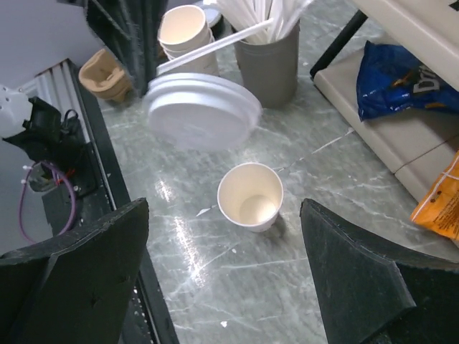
Distance the end effector must still advance to come level with the lid seen at 198,111? Don't use digits. -> Seven centimetres.
Is the closest approach of the TCP's axis to the lid seen at 198,111 within 4 centimetres? -> Yes.
How distant is the orange snack packet seen at 435,213 from the gripper fingertips? Don't use digits. -> Thirty-five centimetres.
